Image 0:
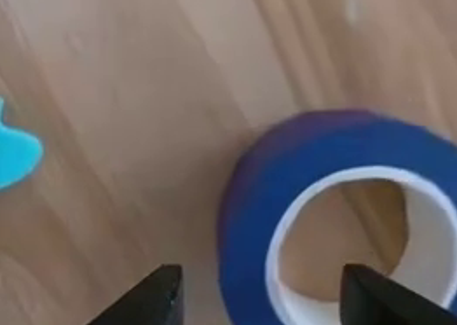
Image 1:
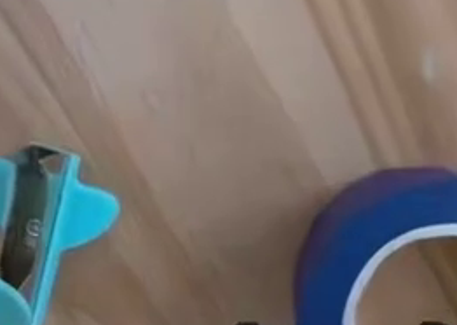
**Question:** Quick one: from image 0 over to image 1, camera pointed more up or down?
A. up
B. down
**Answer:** A. up

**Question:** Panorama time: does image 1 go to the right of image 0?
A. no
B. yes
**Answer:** A. no

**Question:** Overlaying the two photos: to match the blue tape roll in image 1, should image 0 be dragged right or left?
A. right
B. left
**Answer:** A. right

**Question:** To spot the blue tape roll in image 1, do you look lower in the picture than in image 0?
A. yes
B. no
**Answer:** A. yes

